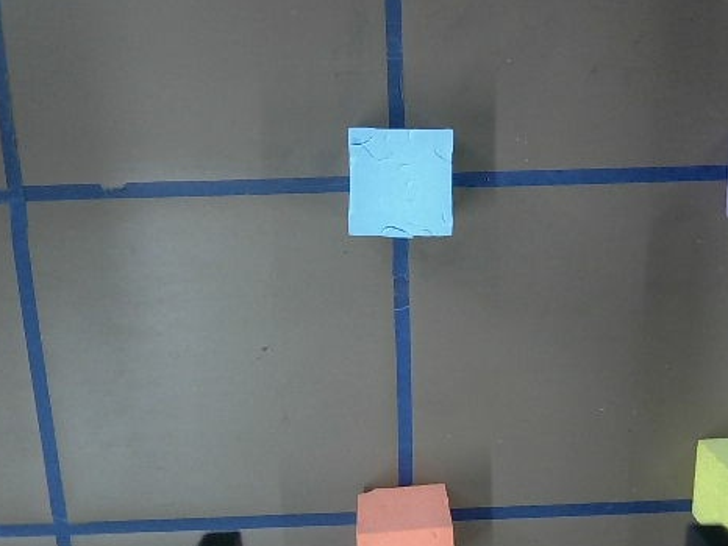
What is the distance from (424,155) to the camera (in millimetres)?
403

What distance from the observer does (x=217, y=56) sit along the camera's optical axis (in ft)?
1.489

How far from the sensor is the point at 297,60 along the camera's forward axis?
17.82 inches

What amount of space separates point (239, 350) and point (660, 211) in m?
0.295

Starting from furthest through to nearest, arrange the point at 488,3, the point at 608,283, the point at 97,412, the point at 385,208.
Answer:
the point at 97,412 > the point at 608,283 > the point at 488,3 > the point at 385,208

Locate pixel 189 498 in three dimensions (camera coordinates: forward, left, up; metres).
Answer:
(0.520, 0.123, -0.160)

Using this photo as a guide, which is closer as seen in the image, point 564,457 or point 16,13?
point 16,13

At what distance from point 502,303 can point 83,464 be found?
1.022ft

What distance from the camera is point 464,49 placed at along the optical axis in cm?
44.7

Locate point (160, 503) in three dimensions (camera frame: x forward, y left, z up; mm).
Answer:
(521, 144, -163)

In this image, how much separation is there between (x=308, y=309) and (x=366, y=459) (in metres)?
0.116

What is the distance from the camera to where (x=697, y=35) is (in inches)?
17.31

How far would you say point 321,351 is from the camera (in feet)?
1.617

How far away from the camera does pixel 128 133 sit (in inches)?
18.34

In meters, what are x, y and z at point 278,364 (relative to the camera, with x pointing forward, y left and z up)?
(0.496, 0.058, -0.062)

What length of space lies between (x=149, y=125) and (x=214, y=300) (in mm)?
119

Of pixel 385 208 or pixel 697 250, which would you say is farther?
pixel 697 250

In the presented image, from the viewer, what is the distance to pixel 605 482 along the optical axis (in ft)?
1.664

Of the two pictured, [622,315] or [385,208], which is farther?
[622,315]

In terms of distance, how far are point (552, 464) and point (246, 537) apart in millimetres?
226

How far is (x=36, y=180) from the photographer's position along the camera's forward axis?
47.4 cm

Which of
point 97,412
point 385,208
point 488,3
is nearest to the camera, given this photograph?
point 385,208

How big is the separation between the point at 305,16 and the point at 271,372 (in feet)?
0.762
